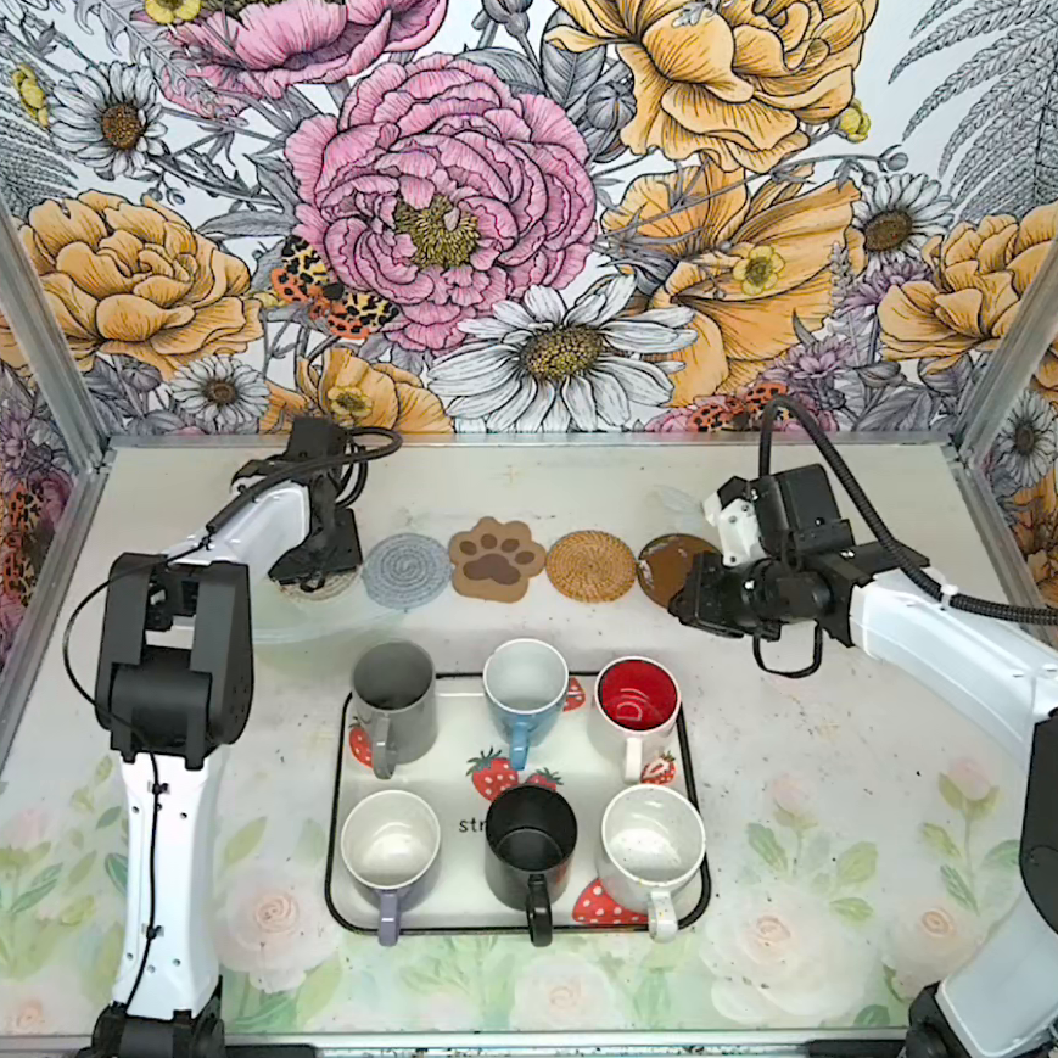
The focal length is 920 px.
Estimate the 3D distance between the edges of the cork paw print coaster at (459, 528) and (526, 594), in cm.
12.2
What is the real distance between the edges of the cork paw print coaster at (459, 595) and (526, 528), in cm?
12.3
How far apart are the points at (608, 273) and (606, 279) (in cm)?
0.7
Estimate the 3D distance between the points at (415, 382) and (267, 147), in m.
0.349
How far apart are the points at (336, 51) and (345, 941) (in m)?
0.841
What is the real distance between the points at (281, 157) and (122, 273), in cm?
25.9
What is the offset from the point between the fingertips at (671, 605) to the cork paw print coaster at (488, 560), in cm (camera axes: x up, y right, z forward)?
3.8, -18.5, 18.6
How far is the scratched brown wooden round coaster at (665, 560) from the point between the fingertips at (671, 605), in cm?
19.5
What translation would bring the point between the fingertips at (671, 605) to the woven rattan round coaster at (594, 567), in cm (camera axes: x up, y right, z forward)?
3.0, -5.8, 18.0
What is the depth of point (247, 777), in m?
0.935
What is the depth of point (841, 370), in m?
1.216
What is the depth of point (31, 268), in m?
1.079
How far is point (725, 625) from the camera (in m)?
0.832
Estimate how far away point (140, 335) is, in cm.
116.4
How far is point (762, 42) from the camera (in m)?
0.905
